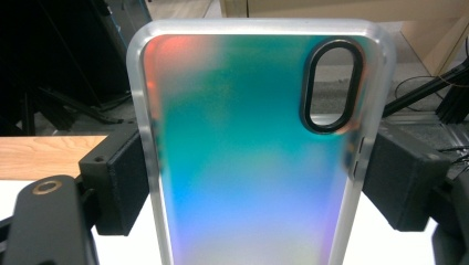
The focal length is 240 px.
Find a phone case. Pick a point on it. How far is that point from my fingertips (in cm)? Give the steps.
Where the fingertips would meet: at (253, 146), depth ≈ 11.2 cm
Phone case: at (260, 160), depth ≈ 8.9 cm
Forward = object depth - fingertip depth = 8.9 - 11.2 = -2.3 cm
Right of the fingertips ≈ 0.1 cm
Down from the fingertips ≈ 0.4 cm
Straight-line distance = √(forward² + right² + down²) = √((-2.3)² + 0.1² + 0.4²) = 2.3 cm
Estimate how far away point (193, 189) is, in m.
0.094
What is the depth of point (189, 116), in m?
0.083
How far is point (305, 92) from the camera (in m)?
0.078
